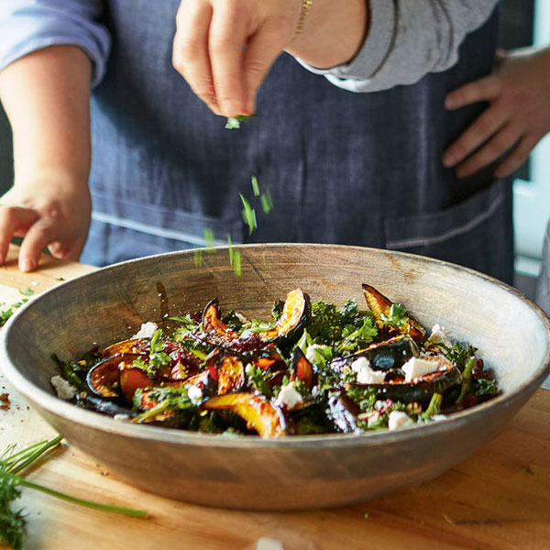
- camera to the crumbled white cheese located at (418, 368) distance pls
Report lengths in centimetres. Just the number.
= 86.7
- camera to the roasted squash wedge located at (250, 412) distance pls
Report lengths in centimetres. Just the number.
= 82.0
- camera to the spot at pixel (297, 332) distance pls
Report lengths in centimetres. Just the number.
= 96.5
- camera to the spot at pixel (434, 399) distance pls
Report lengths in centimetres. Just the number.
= 83.2
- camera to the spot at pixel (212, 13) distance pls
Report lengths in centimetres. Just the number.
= 96.0
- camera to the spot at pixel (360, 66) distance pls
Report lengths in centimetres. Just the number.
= 125.6
